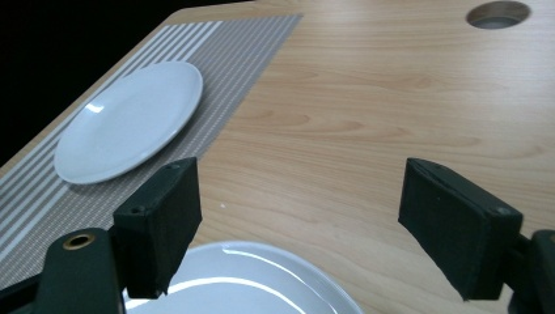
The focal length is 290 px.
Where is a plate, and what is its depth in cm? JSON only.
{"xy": [130, 121], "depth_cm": 36.6}
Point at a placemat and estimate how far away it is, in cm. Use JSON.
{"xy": [51, 207], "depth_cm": 31.0}
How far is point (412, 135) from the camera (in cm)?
22.1
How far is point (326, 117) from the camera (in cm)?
26.2
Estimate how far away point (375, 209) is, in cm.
19.4
